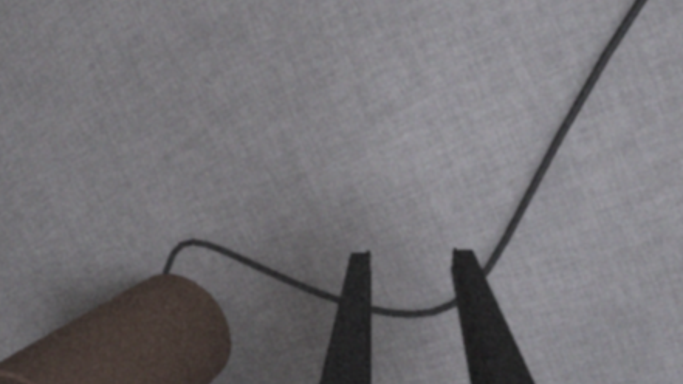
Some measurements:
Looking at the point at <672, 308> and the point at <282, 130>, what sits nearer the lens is the point at <672, 308>.
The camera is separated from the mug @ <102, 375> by 24.6 cm.
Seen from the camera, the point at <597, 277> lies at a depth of 22.9 cm.
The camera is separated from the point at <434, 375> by 27.6 cm.
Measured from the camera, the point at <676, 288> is 21.7 cm away.
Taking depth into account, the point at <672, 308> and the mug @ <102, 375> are 27.0 cm apart.
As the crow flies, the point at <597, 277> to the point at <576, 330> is 3.0 cm.
